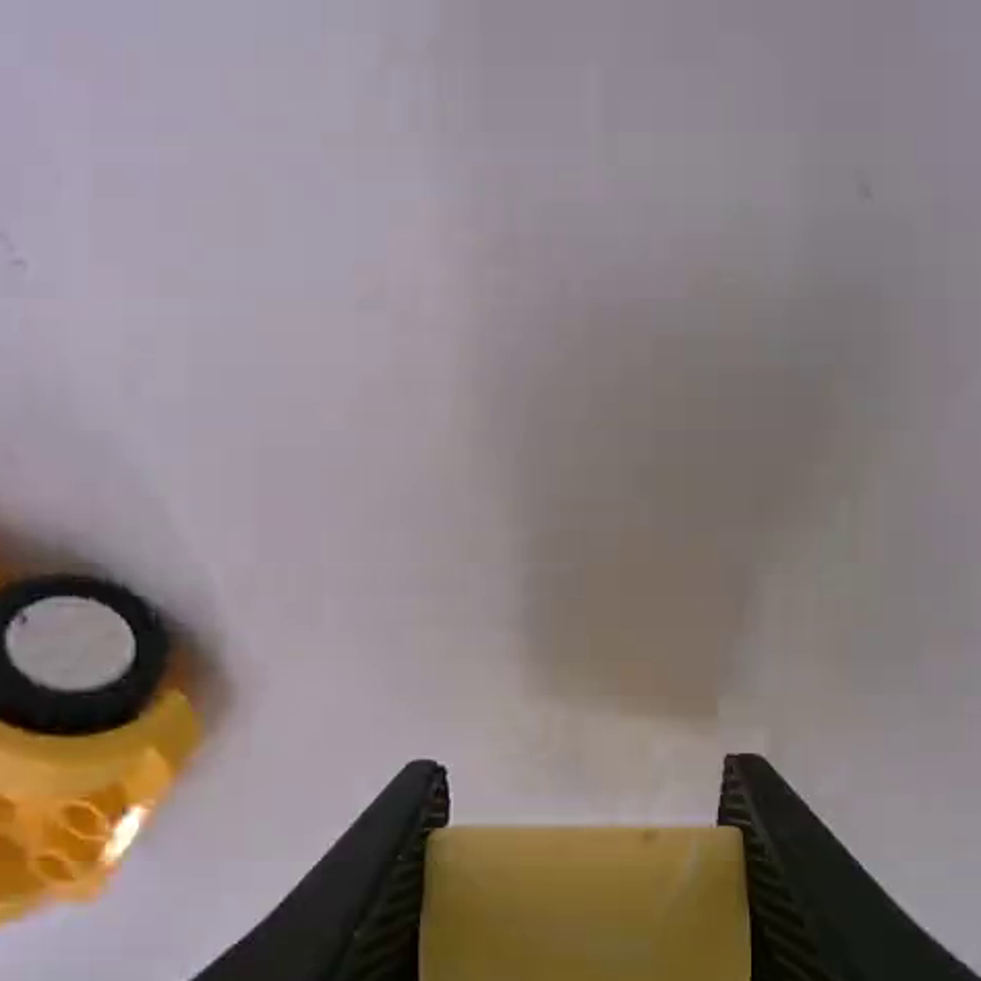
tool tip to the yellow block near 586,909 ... 19 millimetres
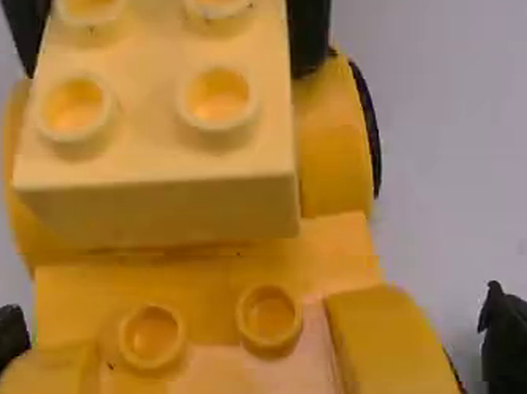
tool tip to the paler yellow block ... 42 millimetres
